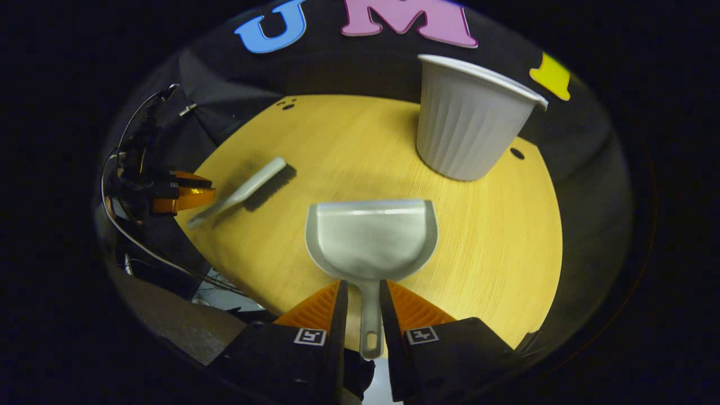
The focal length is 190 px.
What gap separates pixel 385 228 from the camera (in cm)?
26.8

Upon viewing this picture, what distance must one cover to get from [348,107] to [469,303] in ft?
2.154

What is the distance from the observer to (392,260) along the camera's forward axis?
0.806 feet

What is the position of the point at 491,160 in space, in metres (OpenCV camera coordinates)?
(0.229, -0.093, 0.243)

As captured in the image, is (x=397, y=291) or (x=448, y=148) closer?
(x=397, y=291)

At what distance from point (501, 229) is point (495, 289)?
0.403 ft

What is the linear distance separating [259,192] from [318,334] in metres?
0.315

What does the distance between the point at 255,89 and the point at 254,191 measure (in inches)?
29.34

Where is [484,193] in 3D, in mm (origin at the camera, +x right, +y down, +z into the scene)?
(244, -31, 293)

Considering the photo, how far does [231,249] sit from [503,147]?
0.530 m

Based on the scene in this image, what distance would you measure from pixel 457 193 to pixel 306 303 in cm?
31.2

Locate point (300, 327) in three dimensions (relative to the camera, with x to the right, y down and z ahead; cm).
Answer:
(-3.3, 7.5, 7.4)

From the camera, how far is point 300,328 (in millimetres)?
66

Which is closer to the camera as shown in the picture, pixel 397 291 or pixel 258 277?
pixel 397 291

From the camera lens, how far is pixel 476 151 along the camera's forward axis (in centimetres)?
22.8

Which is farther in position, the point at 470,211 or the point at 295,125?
the point at 295,125

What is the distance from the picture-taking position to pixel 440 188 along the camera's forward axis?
311mm

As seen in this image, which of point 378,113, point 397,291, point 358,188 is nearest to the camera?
point 397,291

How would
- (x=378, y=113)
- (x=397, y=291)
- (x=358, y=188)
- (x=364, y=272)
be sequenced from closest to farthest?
1. (x=397, y=291)
2. (x=364, y=272)
3. (x=358, y=188)
4. (x=378, y=113)

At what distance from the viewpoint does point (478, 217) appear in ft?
0.888

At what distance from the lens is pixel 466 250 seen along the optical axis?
0.803 ft

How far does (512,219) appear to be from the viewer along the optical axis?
0.255 meters

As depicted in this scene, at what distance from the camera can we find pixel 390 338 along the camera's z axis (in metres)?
0.067
